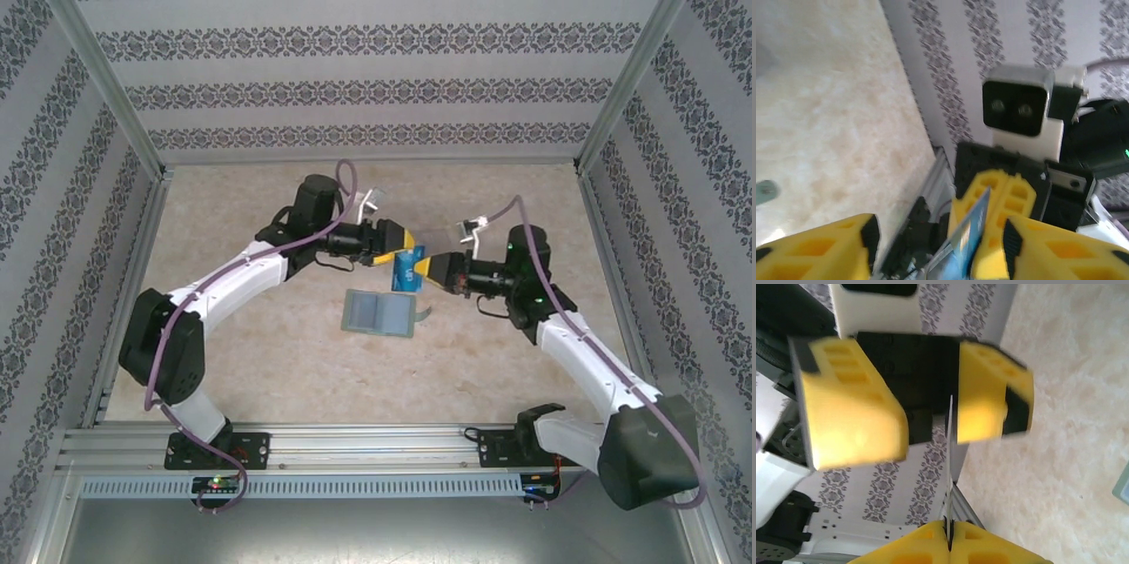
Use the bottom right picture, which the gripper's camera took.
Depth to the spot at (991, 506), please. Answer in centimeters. About 56.6 cm
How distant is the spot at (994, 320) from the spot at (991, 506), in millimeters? About 532 mm
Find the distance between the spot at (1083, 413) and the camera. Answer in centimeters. About 38.2 cm
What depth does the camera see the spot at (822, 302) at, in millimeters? About 685 mm
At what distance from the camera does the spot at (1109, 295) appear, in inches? About 15.2 in
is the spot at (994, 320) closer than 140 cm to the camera Yes
